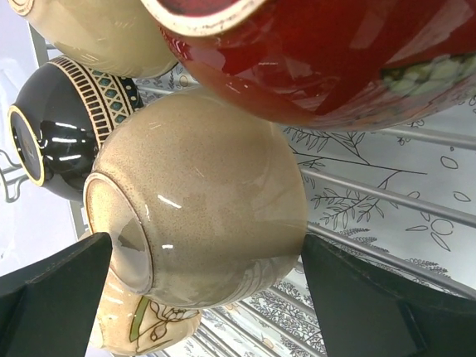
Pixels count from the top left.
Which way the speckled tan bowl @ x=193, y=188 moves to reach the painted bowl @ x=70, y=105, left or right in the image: left.
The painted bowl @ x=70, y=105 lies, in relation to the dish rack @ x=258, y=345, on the left side of it in the image.
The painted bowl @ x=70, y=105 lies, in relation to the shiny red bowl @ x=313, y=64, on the left side of it in the image.
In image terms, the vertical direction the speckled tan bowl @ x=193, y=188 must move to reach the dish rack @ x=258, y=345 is down.
